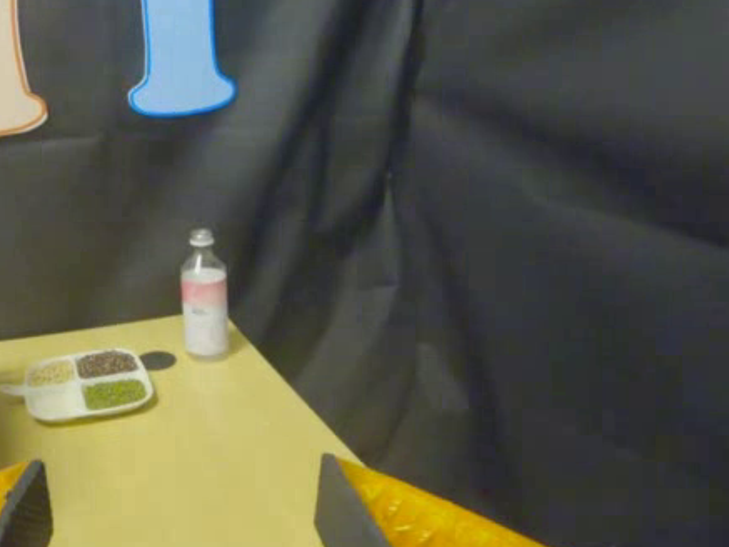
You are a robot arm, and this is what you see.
Does the point at (x=496, y=336) appear closer to the camera than the point at (x=227, y=489) in this picture? Reply YES or NO. NO
Say how far the point at (x=85, y=324) is from the point at (x=269, y=326). Estimated: 30.1 centimeters.
Tell me the distance between the camera and the point at (x=269, y=326). 87.4 centimeters.
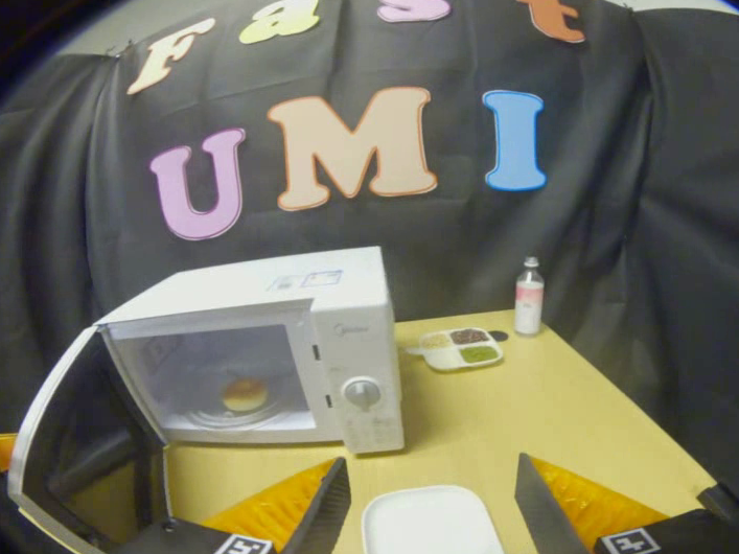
Does the point at (x=564, y=392) appear closer to the camera than the point at (x=389, y=122) in this picture? Reply YES or NO. YES
Say how far the point at (x=592, y=463) is from the point at (x=197, y=168). Estimated: 99.2 centimeters.
Tell me the distance between the camera and the point at (x=592, y=463). 29.3 centimeters.
